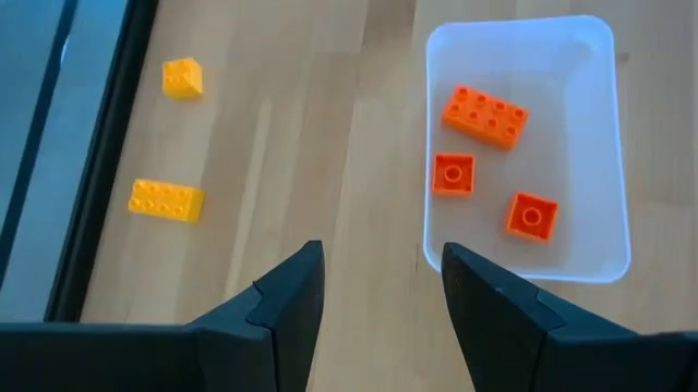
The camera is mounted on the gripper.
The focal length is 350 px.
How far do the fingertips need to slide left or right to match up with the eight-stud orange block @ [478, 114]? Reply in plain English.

About 0.095 m right.

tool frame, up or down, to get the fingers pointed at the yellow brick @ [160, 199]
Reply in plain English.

You'd move down.

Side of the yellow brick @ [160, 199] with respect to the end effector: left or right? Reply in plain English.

Pretty sure it's left.

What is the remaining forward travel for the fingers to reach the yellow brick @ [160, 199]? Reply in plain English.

Close to 0.215 m.

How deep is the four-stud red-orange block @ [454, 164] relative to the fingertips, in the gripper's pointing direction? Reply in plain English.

Roughly 0.193 m.

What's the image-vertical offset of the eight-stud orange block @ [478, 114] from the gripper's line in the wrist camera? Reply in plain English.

0.022 m up.

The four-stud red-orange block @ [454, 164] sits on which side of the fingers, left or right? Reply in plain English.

right

